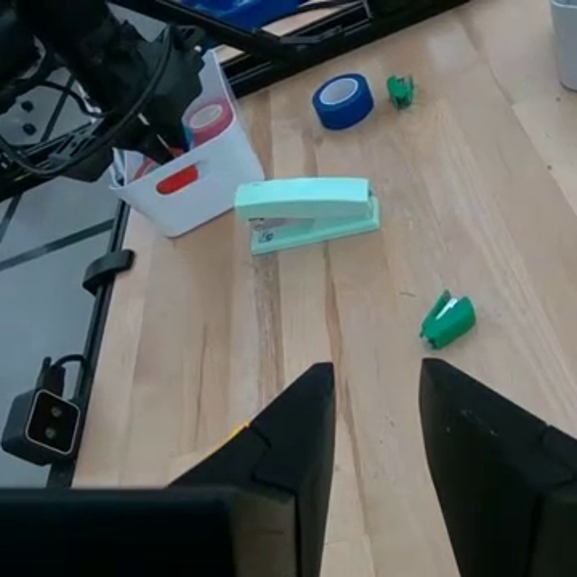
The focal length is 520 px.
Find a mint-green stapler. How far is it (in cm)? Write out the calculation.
Pixel: (302, 210)
Edge pixels: (248, 219), (374, 196)
Size in pixels = sqrt((374 - 248)**2 + (219 - 196)**2) = 128 px
Real size ~ 10.7 cm
Depth = focal length * real size / size in pixels = 520 * 10.7 / 128 = 43.5 cm
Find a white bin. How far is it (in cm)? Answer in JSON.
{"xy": [223, 161], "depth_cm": 48.3}
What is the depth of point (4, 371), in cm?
192.8
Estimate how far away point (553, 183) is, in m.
0.397
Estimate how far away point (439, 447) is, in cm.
9.0
